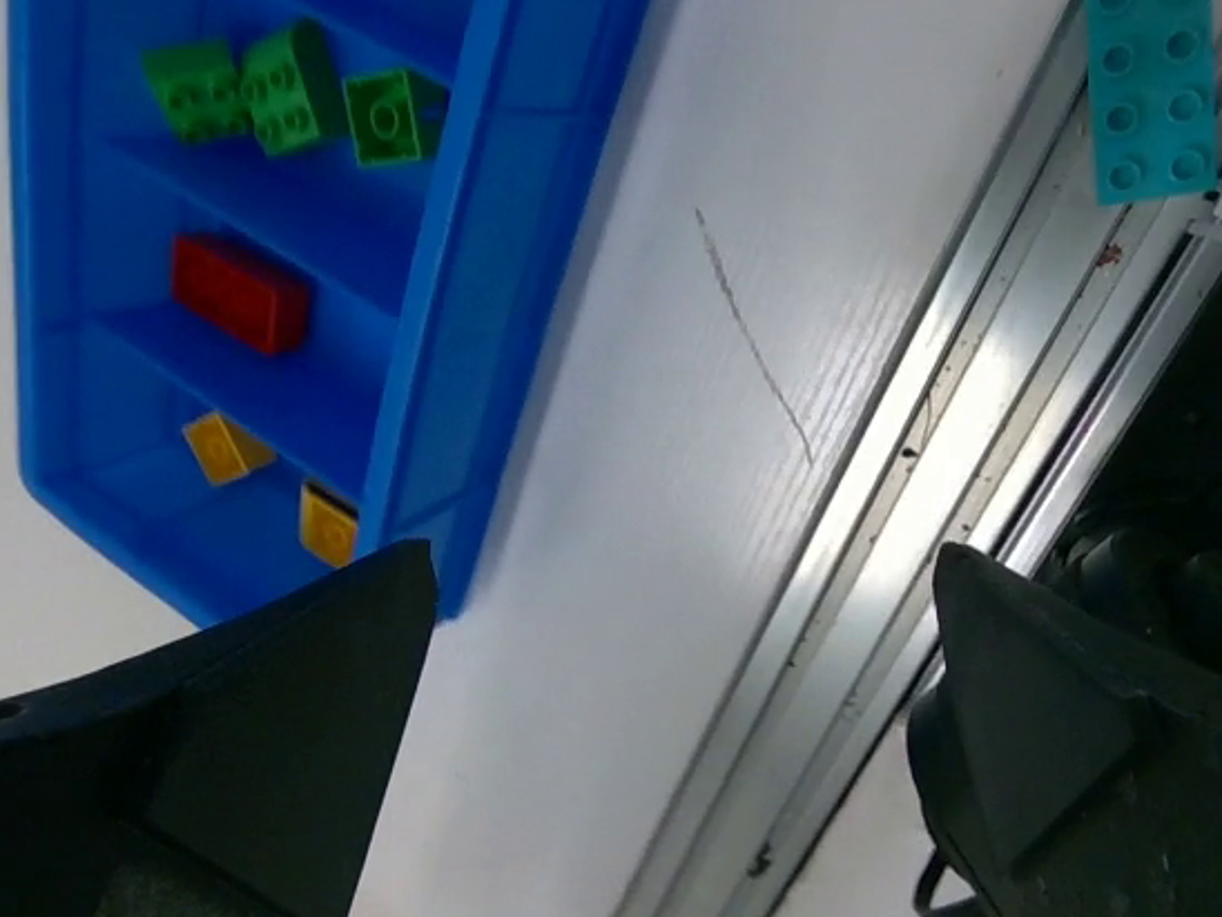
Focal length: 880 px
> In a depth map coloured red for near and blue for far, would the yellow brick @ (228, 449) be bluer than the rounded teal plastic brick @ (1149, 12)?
yes
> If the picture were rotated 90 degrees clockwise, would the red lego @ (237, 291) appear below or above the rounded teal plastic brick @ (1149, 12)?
above
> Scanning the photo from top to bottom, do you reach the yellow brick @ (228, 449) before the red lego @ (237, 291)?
no
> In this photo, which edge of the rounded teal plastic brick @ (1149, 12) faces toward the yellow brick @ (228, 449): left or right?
left
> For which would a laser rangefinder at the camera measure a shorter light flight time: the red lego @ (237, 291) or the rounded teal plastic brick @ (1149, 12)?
the rounded teal plastic brick
